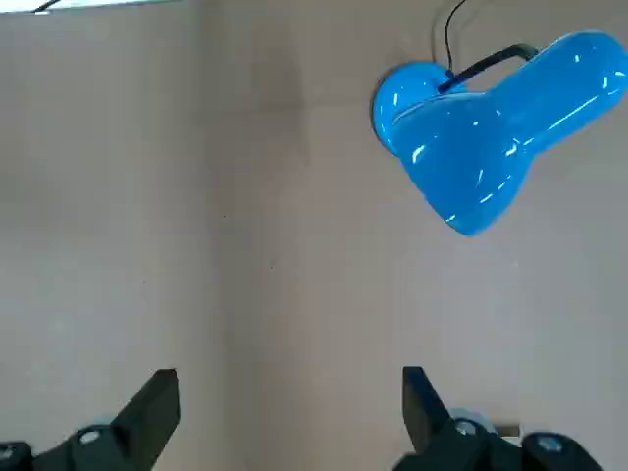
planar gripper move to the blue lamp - Right by 11 centimeters, up by 10 centimeters.
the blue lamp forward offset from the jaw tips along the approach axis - 10 centimeters.
